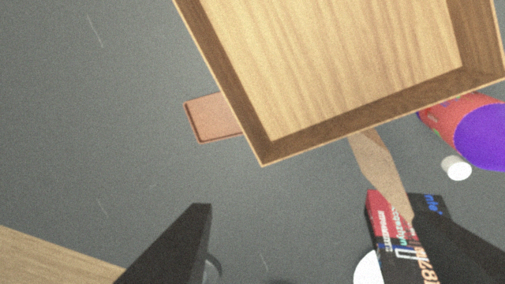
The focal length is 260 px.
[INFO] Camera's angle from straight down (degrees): 26
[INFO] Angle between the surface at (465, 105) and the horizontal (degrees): 90
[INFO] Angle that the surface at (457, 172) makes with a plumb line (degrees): 90
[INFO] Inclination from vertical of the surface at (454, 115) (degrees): 0
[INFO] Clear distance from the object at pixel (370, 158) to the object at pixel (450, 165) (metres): 0.072
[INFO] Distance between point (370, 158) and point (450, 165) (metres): 0.133
